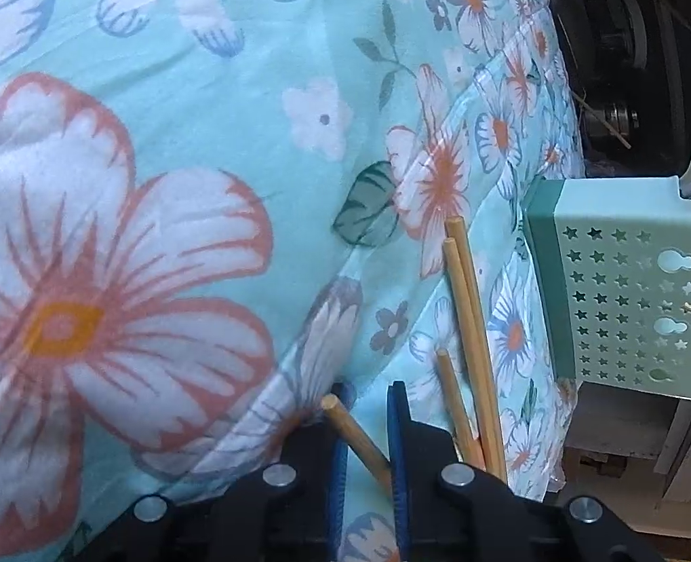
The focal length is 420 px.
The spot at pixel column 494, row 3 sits one hundred seventy-five millimetres from the camera.
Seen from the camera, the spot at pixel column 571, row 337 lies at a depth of two hundred ninety millimetres.
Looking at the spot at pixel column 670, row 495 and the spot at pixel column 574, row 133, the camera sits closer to the spot at pixel column 574, row 133.
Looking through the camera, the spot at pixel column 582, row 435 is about seven hundred fifteen millimetres away.
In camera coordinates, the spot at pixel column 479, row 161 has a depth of one hundred sixty-five millimetres.
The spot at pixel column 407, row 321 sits one hundred thirty millimetres from the camera.
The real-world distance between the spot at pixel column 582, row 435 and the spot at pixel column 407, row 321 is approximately eight hundred nine millimetres.
